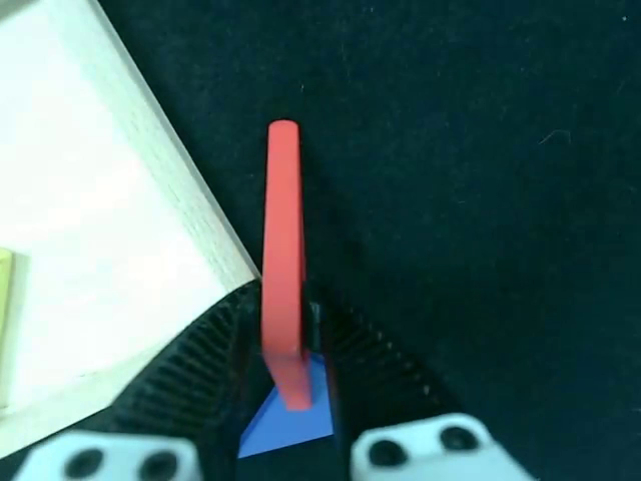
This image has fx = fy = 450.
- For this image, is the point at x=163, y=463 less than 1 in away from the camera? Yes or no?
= No.
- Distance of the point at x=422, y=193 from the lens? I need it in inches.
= 5.9
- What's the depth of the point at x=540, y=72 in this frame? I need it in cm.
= 14.1
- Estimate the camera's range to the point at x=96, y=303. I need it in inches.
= 5.7
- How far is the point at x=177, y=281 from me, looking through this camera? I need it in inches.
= 5.7
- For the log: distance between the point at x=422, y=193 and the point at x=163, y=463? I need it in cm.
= 10.8
